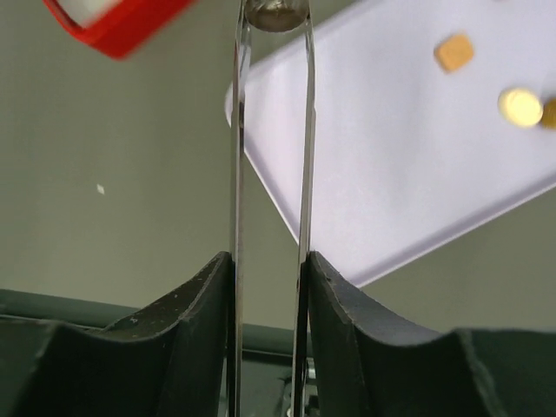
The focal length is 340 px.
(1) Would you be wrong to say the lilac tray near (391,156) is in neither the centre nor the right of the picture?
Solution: yes
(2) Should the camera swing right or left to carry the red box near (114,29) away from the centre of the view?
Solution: right
